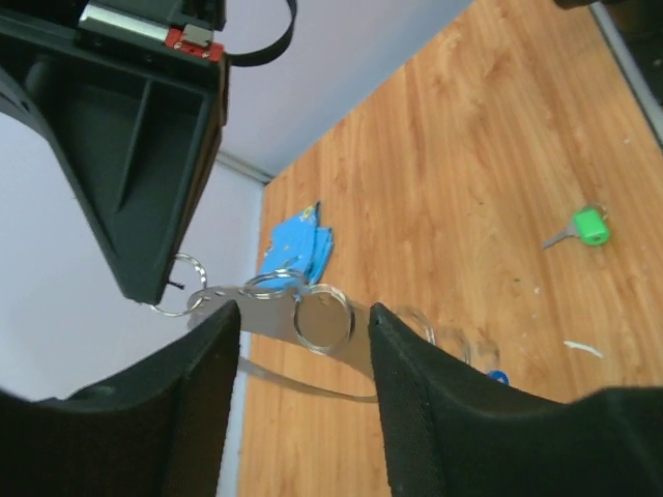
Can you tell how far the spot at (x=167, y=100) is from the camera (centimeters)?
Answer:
It's roughly 16.4 cm from the lens.
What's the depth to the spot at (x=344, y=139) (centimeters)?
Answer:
Roughly 85.4 cm.
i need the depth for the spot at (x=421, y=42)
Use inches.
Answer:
31.7 in from the camera.
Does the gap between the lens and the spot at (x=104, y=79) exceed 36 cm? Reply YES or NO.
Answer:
NO
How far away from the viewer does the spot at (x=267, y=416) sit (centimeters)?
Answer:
Roughly 74.5 cm.
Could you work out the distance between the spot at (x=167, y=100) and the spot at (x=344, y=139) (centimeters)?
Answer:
About 71.2 cm.
